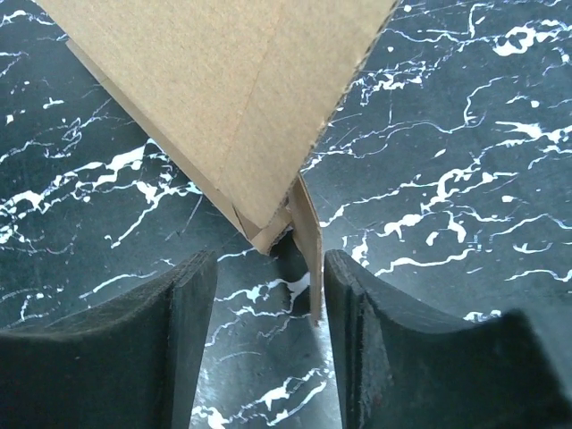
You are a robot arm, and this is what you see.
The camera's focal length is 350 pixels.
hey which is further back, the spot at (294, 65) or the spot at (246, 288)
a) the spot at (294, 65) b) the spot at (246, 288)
b
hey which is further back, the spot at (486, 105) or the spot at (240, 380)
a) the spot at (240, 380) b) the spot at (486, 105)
b
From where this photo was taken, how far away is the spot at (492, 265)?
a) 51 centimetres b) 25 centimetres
b
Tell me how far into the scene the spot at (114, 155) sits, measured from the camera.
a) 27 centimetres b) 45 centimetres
a
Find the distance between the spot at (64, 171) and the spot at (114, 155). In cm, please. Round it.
4 centimetres.
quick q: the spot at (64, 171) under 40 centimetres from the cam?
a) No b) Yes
b
